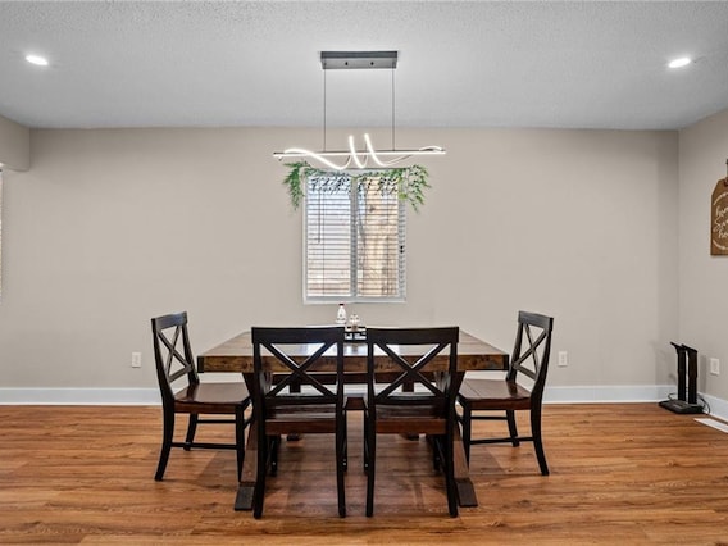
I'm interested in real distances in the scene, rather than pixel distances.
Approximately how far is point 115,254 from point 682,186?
16.6 ft

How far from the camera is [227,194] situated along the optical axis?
4.59m

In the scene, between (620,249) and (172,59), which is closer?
(172,59)

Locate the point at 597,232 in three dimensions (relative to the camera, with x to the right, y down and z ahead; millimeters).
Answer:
(2078, -360, 4733)

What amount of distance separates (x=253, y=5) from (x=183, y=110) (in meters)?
1.82

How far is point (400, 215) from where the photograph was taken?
4673 millimetres

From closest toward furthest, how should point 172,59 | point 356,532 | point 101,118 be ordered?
1. point 356,532
2. point 172,59
3. point 101,118

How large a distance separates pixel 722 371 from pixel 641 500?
2184 mm

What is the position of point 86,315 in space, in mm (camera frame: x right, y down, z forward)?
(-2459, 380, 4568)

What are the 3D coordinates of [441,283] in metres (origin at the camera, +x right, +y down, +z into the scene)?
(0.68, 0.10, 4.66)

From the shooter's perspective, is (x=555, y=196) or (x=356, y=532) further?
(x=555, y=196)

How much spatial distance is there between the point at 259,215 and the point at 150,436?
1996 mm

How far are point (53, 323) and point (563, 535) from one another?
431 cm

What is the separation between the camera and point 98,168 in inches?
180

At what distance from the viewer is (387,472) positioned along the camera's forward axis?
298 cm

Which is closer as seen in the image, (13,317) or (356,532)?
(356,532)

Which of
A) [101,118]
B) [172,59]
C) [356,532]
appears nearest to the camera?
[356,532]

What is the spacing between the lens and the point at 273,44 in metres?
2.91

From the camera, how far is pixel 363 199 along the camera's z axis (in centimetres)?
467

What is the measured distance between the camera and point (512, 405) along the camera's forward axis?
2.90 meters

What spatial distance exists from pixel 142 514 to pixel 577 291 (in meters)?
3.84

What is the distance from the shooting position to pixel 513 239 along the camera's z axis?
4697 mm

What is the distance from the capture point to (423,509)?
2.54 meters
